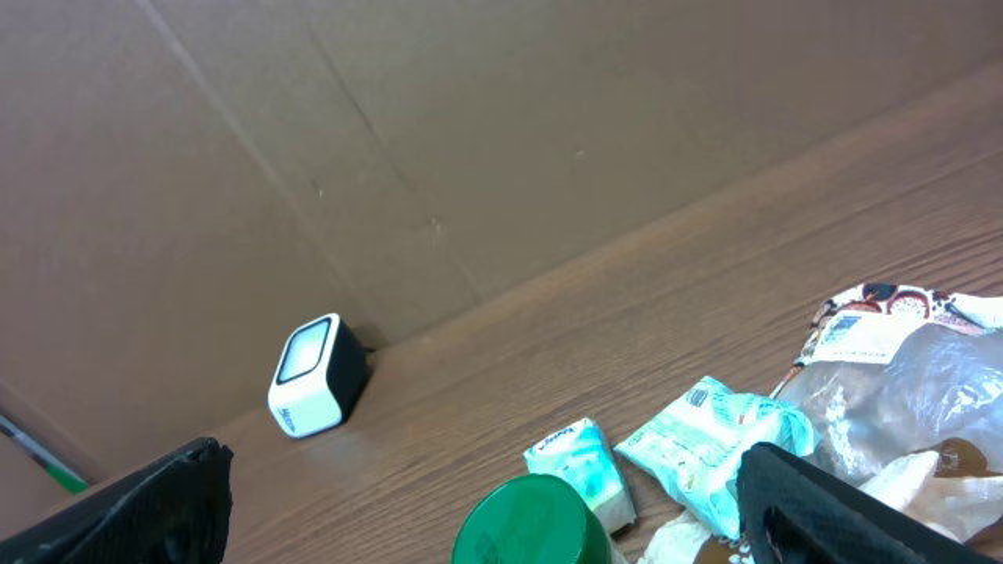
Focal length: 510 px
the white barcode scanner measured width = 12.3 centimeters
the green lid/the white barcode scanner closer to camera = the green lid
